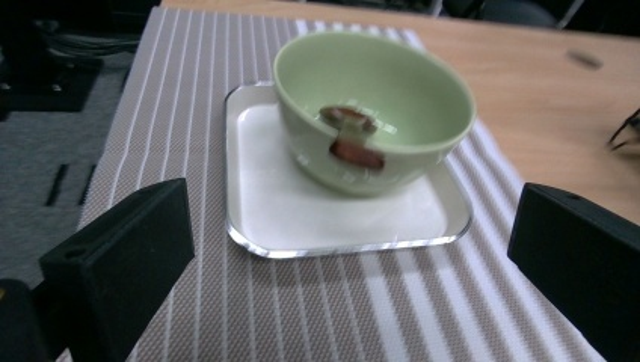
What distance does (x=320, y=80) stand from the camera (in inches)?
9.43

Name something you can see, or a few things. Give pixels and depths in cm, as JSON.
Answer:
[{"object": "flat square white tray", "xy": [264, 210], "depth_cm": 20.0}, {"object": "woven mat", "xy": [189, 91], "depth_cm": 26.7}, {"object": "pale green bowl", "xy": [393, 91], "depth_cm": 24.8}]

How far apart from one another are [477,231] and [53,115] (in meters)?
1.291

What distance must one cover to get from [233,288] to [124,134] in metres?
0.137

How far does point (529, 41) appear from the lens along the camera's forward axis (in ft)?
1.522

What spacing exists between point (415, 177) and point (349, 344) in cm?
9.9

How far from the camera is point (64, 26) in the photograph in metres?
1.247

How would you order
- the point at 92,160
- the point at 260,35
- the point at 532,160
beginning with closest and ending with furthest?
1. the point at 532,160
2. the point at 260,35
3. the point at 92,160

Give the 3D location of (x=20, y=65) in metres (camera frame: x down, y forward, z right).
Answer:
(-0.369, 1.038, -0.955)

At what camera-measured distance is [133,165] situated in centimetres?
21.0

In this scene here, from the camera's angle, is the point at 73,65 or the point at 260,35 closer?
the point at 260,35

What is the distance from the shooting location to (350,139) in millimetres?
150

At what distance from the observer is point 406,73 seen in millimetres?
239

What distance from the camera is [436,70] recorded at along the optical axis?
223mm

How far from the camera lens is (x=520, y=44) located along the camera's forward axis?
17.73 inches

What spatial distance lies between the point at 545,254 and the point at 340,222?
131 mm

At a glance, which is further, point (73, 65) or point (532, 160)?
point (73, 65)

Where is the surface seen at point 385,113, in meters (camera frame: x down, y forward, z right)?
(-0.052, 0.254, 0.051)
